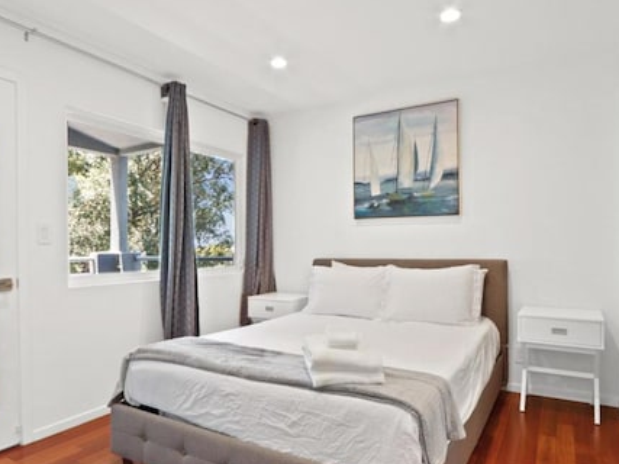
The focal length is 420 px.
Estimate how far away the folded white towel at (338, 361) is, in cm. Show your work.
Endpoints: (304, 364), (382, 359)
Actual span ≈ 32.7 cm
Span in the image = sqrt((382 - 304)^2 + (364 - 359)^2) = 78 px
Distance from the camera = focal length * actual span / span in the image = 420 * 32.7 / 78 = 176.1 cm
